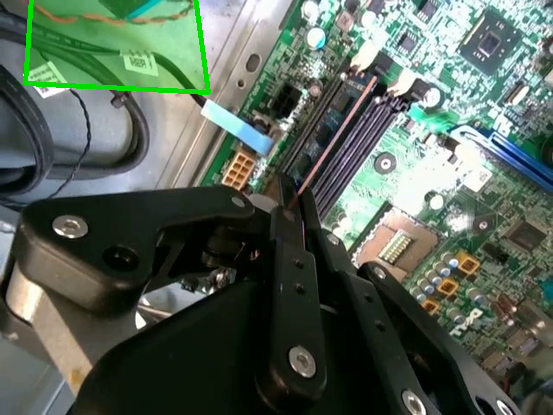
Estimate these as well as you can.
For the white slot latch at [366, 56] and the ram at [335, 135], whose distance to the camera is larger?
The ram, by depth.

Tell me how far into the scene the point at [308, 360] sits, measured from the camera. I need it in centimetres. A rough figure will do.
About 6 cm.

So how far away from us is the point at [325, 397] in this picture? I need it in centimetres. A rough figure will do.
The depth is 6 cm.

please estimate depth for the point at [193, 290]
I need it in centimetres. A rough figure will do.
Roughly 21 cm from the viewpoint.

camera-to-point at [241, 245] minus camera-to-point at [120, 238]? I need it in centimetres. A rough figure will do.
The point at [241, 245] is 4 cm farther back.

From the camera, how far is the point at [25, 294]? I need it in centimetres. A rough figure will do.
Around 7 cm.

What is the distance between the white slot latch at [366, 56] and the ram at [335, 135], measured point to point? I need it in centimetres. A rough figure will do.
I get 4 cm.

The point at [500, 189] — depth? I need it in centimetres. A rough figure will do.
Approximately 19 cm.

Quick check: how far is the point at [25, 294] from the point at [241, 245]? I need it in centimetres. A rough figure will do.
6 cm

